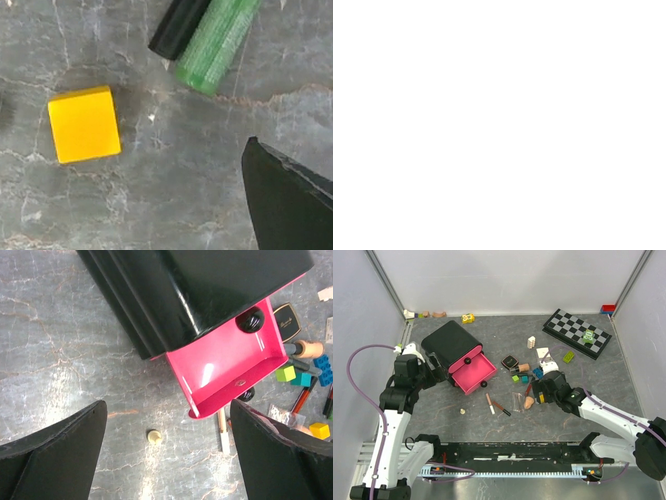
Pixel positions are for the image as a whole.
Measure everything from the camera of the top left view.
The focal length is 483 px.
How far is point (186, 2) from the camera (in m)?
0.197
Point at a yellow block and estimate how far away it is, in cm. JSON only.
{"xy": [84, 124], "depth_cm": 18.8}
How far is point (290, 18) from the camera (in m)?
0.211
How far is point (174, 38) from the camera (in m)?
0.199
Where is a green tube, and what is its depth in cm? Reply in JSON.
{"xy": [231, 13], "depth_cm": 19.1}
